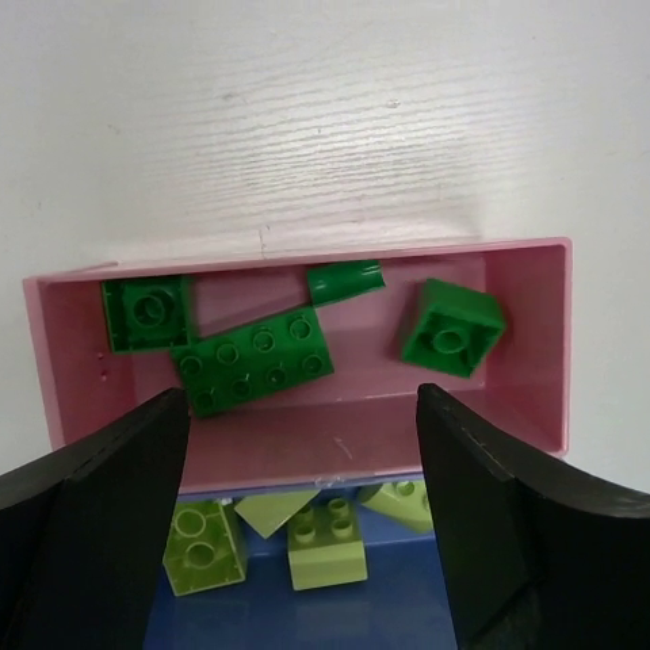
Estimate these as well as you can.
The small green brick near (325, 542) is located 10 cm from the end effector's fingertips.
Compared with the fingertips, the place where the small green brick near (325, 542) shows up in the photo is lower.
